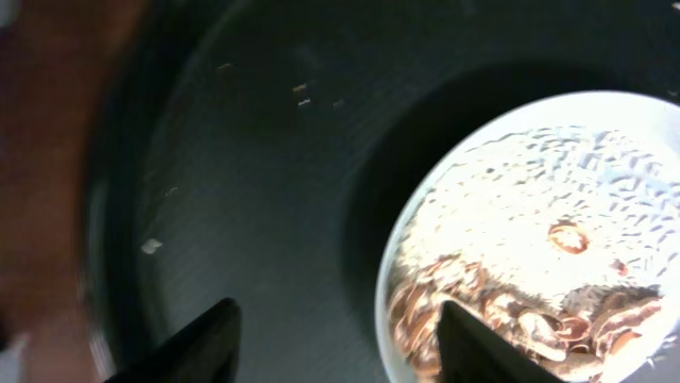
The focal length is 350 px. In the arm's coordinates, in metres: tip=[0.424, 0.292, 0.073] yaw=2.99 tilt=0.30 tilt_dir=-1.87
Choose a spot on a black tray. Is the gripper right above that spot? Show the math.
Black tray: at (289, 111)
Where the gripper would land: (330, 241)
Offset right in the image ~ -0.020 m
Offset up in the image ~ 0.063 m
Image right, in the arm's axes = (cos(yaw), sin(yaw)) = (cos(2.99), sin(2.99)) = (-0.989, 0.151)
Image up, in the arm's axes = (-sin(yaw), cos(yaw)) = (-0.151, -0.989)
Move = offset right * image right + offset up * image up = -0.020 * (-0.989, 0.151) + 0.063 * (-0.151, -0.989) = (0.010, -0.065) m
Goal = tip + move = (0.424, 0.292) + (0.010, -0.065) = (0.434, 0.227) m
Length of the move = sqrt(0.010**2 + (-0.065)**2) = 0.066 m
Lined up (within 0.02 m)? 0.066 >= 0.02, so no
